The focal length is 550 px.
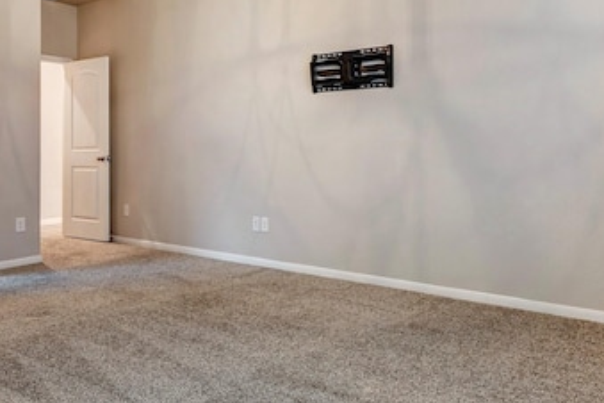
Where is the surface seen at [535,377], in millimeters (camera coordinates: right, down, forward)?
(1052, 779, 2598)

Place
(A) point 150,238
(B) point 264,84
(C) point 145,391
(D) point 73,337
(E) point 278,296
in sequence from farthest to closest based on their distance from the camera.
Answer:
(A) point 150,238 > (B) point 264,84 > (E) point 278,296 > (D) point 73,337 > (C) point 145,391

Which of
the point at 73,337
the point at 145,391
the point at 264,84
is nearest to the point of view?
the point at 145,391

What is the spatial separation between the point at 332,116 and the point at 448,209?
1.18 m

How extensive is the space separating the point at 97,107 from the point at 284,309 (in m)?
3.63

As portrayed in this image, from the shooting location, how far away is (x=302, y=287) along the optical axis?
4.18m

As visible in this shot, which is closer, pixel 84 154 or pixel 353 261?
pixel 353 261

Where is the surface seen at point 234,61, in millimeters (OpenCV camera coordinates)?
(-621, -1284, 4899)

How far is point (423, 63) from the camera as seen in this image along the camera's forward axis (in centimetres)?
384

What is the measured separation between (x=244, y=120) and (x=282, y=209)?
878 millimetres

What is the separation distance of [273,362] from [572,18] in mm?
2625

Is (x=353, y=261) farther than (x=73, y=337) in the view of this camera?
Yes

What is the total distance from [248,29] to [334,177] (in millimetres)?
1575

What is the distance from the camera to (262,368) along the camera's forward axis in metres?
2.70

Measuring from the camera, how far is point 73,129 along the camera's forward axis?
627 cm

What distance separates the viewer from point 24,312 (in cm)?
354

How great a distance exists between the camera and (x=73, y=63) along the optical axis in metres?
6.14

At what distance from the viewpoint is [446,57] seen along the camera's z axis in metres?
3.73

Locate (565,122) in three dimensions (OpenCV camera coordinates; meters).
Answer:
(1.61, -0.49, 3.33)

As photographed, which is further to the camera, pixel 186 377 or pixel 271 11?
pixel 271 11

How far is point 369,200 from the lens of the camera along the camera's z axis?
13.8 ft

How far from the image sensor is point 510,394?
242 centimetres

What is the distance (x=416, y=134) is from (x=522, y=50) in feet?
2.98
